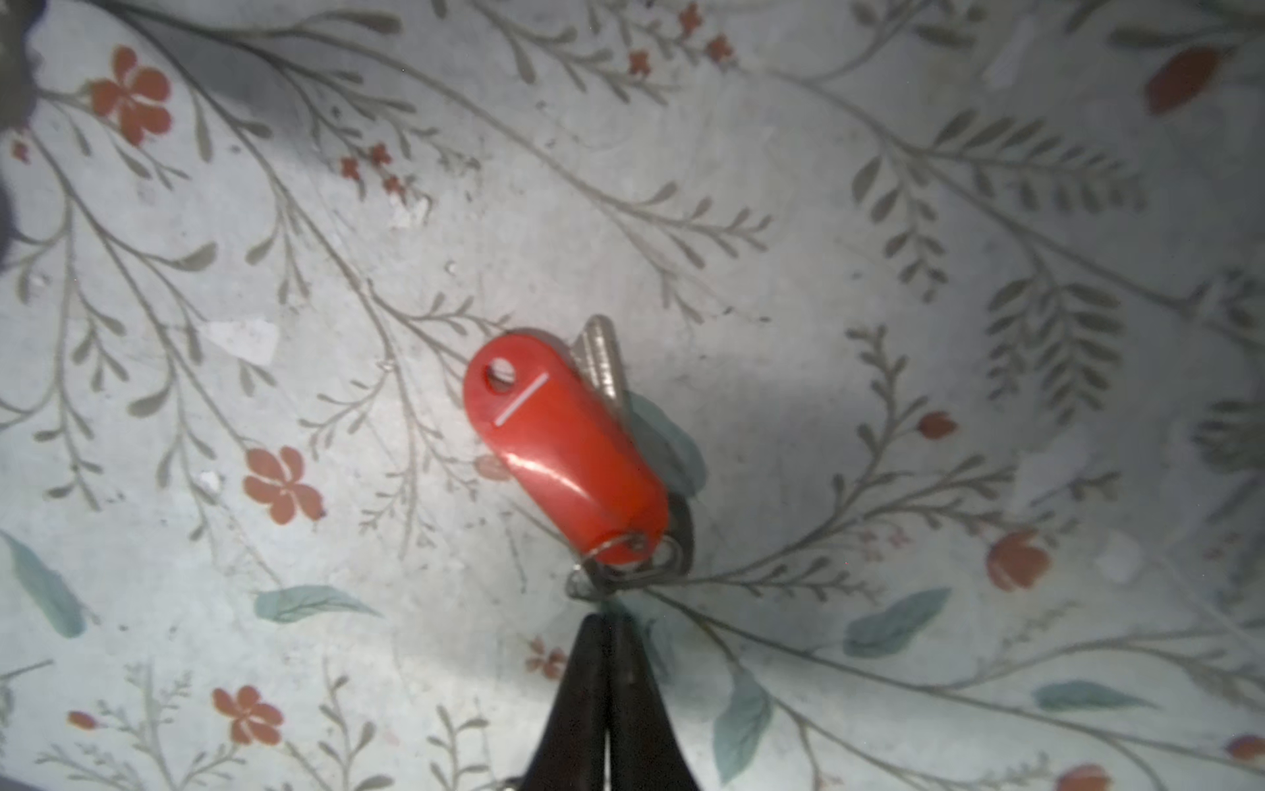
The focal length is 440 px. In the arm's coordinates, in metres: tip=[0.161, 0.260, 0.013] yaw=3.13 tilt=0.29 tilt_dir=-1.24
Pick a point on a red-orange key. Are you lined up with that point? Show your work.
Red-orange key: pixel (542, 421)
Where the gripper would land: (607, 623)
Offset right in the picture ≈ -0.012 m
Offset up in the picture ≈ 0.045 m
Picture right, in the arm's axes = (cos(yaw), sin(yaw)) = (cos(3.13), sin(3.13)) = (-1.000, 0.012)
Picture up, in the arm's axes = (-sin(yaw), cos(yaw)) = (-0.012, -1.000)
Move = offset right × picture right + offset up × picture up = -0.012 × (-1.000, 0.012) + 0.045 × (-0.012, -1.000) = (0.011, -0.045) m
Target = tip + move = (0.161, 0.260) + (0.011, -0.045) = (0.172, 0.215) m
Length of the move = √(0.011² + (-0.045)²) = 0.046 m
Lined up (within 0.02 m)? 0.046 ≥ 0.02, so no
